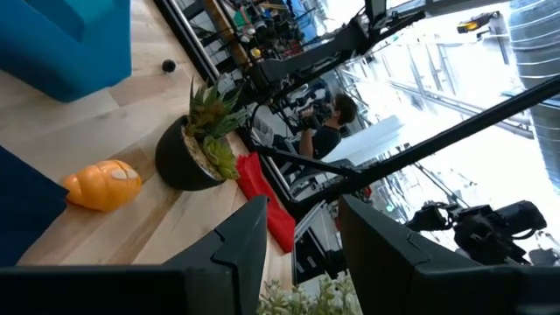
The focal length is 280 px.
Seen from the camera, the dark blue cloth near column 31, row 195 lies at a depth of 20 centimetres.
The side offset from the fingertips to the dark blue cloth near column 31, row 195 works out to 18 centimetres to the left.
